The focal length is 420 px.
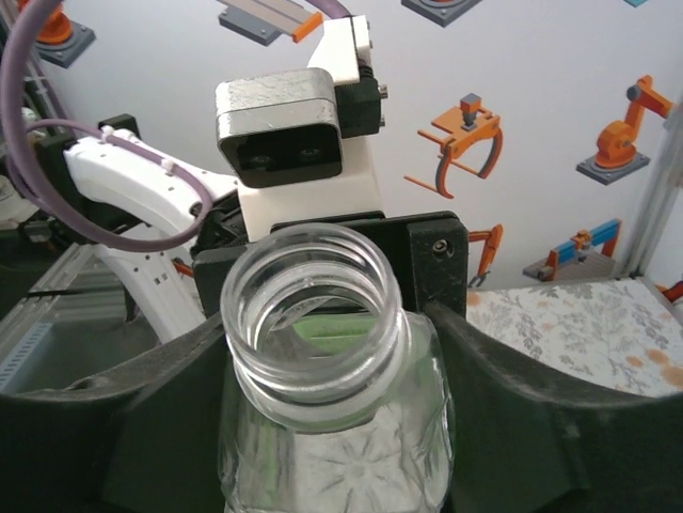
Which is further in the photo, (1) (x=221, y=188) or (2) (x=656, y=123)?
(2) (x=656, y=123)

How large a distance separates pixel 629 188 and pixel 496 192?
0.25 meters

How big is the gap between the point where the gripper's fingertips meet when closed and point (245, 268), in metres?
0.04

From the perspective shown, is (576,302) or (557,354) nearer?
(557,354)

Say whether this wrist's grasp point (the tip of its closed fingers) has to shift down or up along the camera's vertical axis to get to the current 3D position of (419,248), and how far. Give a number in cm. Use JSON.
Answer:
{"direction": "up", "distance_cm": 2.2}

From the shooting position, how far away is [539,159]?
0.73 metres

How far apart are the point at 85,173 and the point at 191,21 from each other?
0.35 meters

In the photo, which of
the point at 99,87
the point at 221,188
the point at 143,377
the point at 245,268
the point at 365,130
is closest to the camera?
the point at 143,377

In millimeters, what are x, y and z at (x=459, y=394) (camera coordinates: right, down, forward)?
(30, 36, 107)

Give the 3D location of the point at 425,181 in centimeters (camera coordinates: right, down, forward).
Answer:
(14.7, -13.3, 75.6)

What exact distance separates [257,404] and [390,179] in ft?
2.22

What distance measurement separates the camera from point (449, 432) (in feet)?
0.37

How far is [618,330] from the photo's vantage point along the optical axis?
708 millimetres

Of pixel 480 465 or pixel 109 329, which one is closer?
pixel 480 465

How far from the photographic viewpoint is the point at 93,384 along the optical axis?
7.4 centimetres

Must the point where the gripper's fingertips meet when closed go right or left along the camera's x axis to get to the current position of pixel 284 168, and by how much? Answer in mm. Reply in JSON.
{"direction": "left", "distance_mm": 22}

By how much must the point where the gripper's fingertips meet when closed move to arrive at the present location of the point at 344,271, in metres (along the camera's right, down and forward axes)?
(0.002, -0.014, -0.022)

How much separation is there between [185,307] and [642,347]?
70.4 centimetres

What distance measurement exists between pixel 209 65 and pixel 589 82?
23.50 inches

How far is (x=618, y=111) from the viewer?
68.6 centimetres

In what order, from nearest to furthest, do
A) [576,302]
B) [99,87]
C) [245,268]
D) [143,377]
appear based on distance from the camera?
1. [143,377]
2. [245,268]
3. [99,87]
4. [576,302]

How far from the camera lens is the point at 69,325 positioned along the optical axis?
33.53 inches

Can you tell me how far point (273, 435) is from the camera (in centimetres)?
10.9

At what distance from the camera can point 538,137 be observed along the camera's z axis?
2.329ft

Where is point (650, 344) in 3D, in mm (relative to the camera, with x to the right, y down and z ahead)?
(500, 146, 677)

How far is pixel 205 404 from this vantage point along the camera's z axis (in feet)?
0.32

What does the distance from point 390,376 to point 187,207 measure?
263 millimetres
